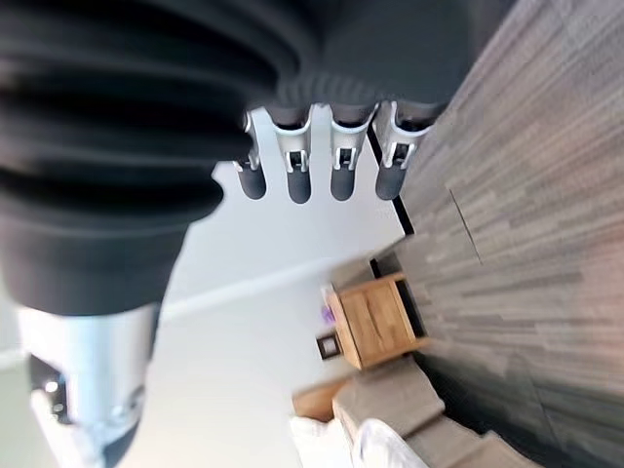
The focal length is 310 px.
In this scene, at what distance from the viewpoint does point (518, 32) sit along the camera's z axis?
74.7 centimetres

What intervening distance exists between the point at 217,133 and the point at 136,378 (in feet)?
0.309

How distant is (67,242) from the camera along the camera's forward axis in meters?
0.073

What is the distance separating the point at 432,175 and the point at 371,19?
1.250 m

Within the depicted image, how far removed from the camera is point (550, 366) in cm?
89.7

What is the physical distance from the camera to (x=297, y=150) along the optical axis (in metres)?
0.143

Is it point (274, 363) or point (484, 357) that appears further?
point (274, 363)

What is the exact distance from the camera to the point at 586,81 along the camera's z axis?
63.5 cm

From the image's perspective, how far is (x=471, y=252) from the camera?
1089mm

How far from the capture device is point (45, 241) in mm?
71

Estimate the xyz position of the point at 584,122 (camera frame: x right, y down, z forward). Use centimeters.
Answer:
(62.3, -27.6, 66.2)

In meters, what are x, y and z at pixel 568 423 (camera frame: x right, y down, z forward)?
(0.783, 0.503, 0.878)

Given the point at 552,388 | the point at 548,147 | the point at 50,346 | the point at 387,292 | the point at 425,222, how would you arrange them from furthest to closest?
the point at 387,292 > the point at 425,222 > the point at 552,388 > the point at 548,147 > the point at 50,346

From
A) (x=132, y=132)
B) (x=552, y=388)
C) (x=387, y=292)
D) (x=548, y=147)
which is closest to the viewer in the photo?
(x=132, y=132)

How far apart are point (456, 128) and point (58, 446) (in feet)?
3.899

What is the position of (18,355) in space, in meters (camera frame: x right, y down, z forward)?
(-1.208, 0.459, 1.326)

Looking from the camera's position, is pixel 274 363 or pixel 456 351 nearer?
pixel 456 351

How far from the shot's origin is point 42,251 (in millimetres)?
73

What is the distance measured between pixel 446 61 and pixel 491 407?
1471mm

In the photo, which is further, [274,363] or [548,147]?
[274,363]

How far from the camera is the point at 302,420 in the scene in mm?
1601

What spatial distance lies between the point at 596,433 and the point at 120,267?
1205 millimetres

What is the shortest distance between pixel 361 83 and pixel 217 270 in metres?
1.224
